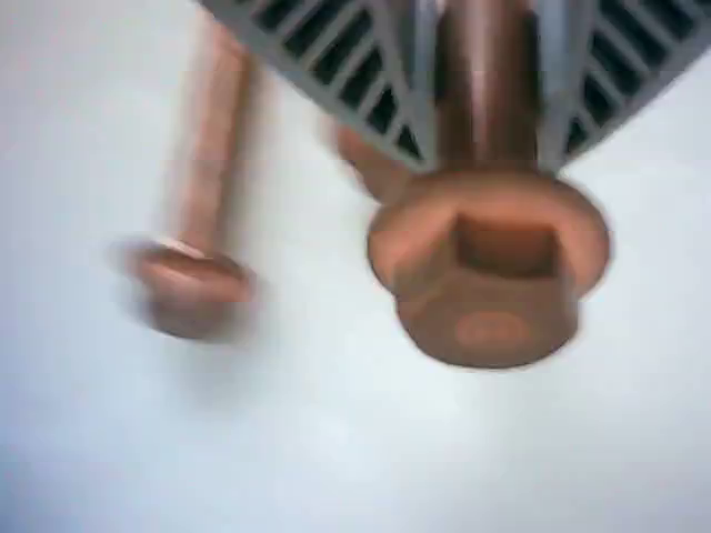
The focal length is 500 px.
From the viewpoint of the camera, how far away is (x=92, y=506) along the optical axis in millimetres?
192

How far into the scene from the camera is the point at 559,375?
20.8 centimetres

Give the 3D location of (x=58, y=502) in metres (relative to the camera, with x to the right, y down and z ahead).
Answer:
(-0.107, 0.091, 0.190)

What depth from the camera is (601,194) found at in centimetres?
18.2

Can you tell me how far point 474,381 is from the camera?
202 mm

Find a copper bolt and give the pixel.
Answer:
(488, 268)

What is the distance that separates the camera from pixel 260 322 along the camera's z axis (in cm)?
17.8

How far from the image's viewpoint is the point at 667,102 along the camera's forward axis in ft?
0.573

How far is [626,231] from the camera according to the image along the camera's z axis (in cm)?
19.0

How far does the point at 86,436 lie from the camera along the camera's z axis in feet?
0.601
